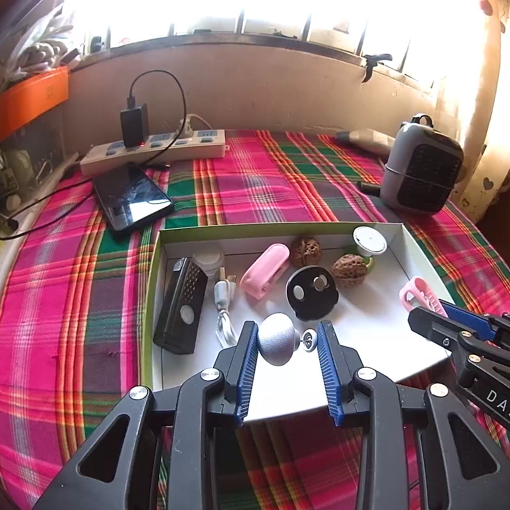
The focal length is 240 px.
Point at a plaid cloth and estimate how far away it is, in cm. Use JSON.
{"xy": [98, 289], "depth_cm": 16.5}
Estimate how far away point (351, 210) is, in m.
0.301
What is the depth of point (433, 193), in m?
0.290
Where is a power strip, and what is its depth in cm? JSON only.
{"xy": [205, 144], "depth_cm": 31.8}
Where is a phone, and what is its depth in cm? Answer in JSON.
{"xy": [131, 201], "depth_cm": 23.1}
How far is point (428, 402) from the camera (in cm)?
6.0
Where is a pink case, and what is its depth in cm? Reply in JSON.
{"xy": [262, 275], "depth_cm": 17.8}
